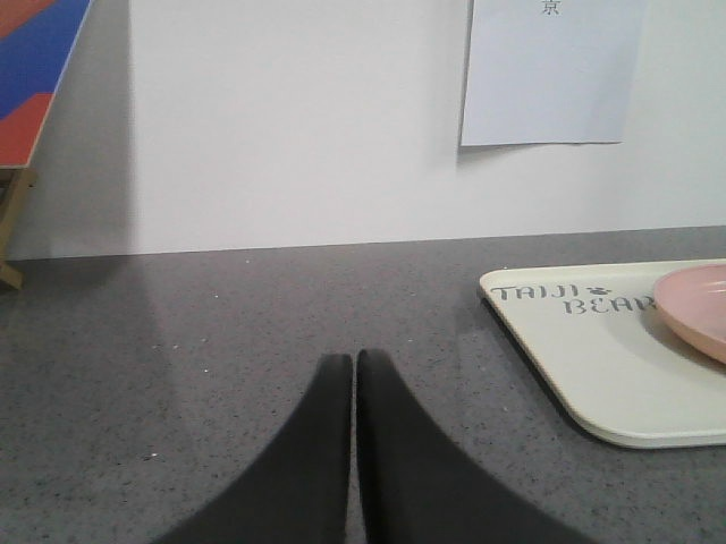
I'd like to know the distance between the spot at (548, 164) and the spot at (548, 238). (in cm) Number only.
9.0

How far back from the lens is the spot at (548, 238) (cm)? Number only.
69.6

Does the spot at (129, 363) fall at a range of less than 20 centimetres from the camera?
No.

